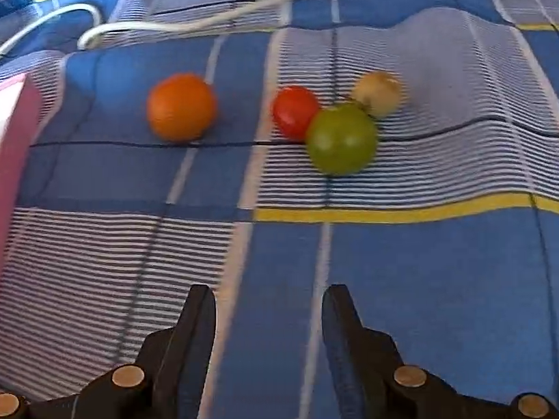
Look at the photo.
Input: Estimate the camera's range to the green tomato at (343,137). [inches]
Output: 7.1 in
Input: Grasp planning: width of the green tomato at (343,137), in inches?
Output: 1.3 in
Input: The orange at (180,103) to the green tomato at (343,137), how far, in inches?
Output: 3.5 in
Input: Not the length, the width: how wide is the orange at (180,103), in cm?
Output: 3.9 cm
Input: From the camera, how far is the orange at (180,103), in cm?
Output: 21.5 cm
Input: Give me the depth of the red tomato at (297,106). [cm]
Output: 20.5 cm
